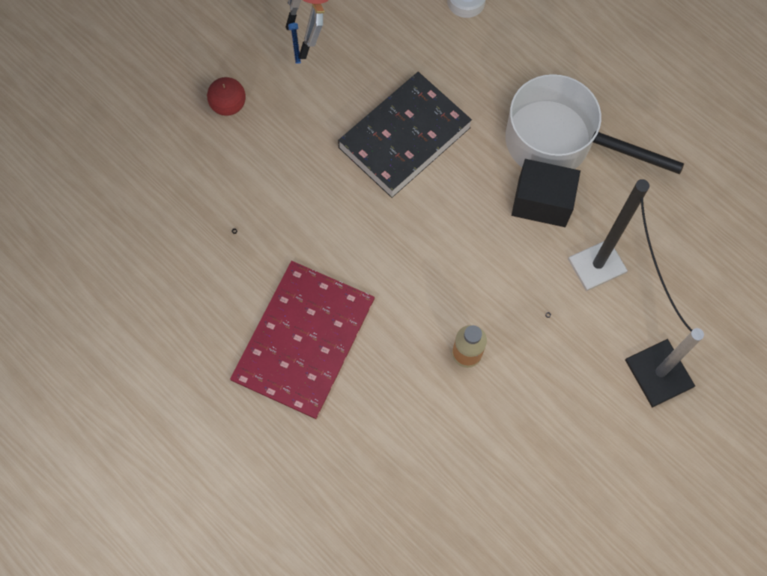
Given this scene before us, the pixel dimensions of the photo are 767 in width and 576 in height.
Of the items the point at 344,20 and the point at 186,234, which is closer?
the point at 186,234

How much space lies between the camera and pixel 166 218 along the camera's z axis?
2.04 m

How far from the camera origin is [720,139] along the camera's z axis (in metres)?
2.12

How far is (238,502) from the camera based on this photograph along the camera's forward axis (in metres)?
1.87

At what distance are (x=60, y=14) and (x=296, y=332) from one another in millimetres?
833

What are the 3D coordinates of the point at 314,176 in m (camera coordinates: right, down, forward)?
(-0.131, -0.213, 2.078)

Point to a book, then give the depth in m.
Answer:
[302, 339], 1.958 m

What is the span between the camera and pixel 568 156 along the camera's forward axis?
200.5 centimetres

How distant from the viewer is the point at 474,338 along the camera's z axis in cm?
184.9

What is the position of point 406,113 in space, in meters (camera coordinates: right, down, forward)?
(0.044, -0.335, 2.088)

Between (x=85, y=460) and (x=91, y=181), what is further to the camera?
(x=91, y=181)

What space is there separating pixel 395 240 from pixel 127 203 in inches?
20.10

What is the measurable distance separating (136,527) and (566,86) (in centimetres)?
112.8

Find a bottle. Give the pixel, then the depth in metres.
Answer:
[469, 346], 1.865 metres

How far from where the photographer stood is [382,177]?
2.04 m

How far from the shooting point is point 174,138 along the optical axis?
6.890 ft

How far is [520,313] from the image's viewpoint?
1991 mm

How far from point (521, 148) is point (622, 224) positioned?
0.30m

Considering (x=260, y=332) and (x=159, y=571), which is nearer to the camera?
(x=159, y=571)
